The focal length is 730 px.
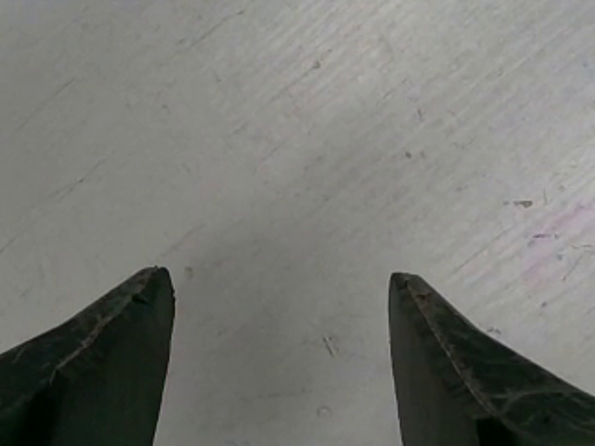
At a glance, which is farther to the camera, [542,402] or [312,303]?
[312,303]

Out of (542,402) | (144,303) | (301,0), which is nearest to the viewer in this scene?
(542,402)

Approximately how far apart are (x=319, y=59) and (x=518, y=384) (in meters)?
0.127

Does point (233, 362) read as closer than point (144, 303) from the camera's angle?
No

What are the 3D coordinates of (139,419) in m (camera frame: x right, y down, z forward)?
(-0.027, 0.033, 0.124)

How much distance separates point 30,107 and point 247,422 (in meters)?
0.109

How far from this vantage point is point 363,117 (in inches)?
7.73

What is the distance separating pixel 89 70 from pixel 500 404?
15.8 cm

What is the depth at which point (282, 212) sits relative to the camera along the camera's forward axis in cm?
20.2

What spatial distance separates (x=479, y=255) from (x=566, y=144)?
0.124 feet

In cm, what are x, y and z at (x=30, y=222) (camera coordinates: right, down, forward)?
(-7.7, 0.0, 20.8)

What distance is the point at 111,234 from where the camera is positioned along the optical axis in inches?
8.14

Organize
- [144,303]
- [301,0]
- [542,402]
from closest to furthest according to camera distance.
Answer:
[542,402] → [144,303] → [301,0]

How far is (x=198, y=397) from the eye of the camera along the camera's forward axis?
21.2cm

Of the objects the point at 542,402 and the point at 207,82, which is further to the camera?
the point at 207,82

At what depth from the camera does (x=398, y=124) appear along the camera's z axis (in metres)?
0.196

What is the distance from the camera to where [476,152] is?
7.69 inches

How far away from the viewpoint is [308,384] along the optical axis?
208mm

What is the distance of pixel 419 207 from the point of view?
0.199 metres

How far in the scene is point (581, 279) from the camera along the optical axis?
0.198 m

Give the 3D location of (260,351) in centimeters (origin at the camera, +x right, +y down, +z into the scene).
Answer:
(-1.0, 3.7, 20.8)

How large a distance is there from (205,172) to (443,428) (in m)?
0.128

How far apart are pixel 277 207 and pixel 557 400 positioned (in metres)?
0.127
